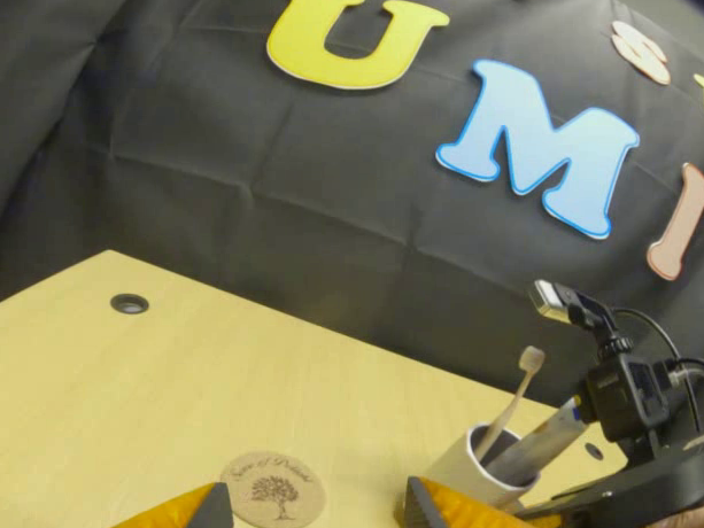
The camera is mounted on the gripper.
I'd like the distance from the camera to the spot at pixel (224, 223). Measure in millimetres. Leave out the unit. 768
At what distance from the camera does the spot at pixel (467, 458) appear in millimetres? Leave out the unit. 271
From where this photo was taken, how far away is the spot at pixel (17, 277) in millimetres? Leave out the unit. 744
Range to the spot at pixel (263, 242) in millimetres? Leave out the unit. 780
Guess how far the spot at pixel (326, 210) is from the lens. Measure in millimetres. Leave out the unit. 775
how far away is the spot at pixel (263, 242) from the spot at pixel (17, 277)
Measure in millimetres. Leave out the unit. 774
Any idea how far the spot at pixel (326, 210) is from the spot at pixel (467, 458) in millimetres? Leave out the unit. 618
